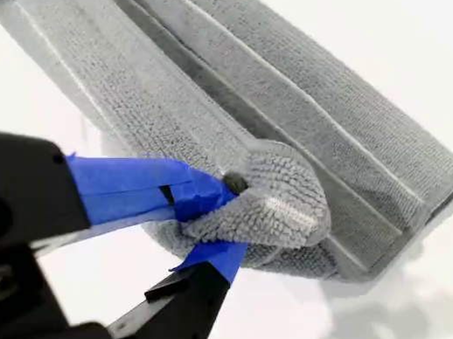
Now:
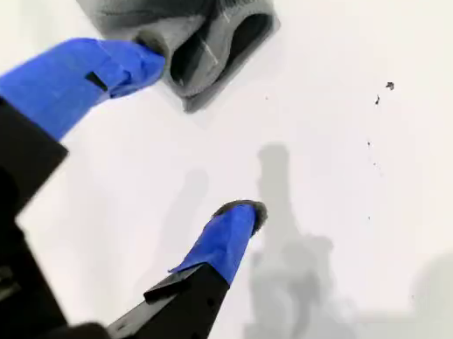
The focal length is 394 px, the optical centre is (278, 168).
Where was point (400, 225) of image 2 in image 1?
out of view
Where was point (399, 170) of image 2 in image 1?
out of view
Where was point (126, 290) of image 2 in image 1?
out of view
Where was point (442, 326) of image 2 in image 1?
out of view
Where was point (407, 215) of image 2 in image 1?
out of view
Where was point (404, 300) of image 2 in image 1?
out of view
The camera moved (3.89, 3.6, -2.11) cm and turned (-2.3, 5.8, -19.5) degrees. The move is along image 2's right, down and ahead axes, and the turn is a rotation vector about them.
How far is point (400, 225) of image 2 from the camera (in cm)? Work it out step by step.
Match in image 1: out of view, so can't triangulate
Estimated depth ≈ 18.5 cm
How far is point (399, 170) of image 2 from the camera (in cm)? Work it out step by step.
Match in image 1: out of view, so can't triangulate
Estimated depth ≈ 18.5 cm
